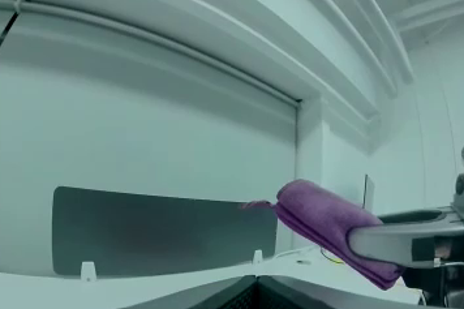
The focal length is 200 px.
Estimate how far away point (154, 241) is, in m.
0.53
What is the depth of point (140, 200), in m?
0.51
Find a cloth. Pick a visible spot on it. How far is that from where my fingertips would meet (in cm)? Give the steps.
Where the fingertips would meet: at (267, 271), depth ≈ 11.0 cm
Cloth: at (317, 214), depth ≈ 18.2 cm
Forward = object depth - fingertip depth = 18.2 - 11.0 = 7.2 cm
Right of the fingertips ≈ 5.2 cm
Down from the fingertips ≈ -2.2 cm
Total distance = sqrt(forward^2 + right^2 + down^2) = sqrt(7.2^2 + 5.2^2 + (-2.2)^2) = 9.1 cm
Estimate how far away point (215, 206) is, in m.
0.67
